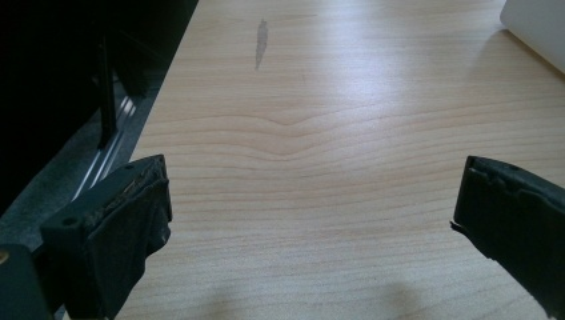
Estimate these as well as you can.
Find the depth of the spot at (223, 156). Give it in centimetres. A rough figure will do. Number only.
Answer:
16
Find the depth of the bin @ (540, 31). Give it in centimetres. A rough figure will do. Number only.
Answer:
21
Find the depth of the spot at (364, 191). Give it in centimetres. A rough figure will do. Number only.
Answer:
14
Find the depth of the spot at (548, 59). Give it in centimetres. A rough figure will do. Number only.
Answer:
20
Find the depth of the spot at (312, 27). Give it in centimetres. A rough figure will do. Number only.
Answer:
27
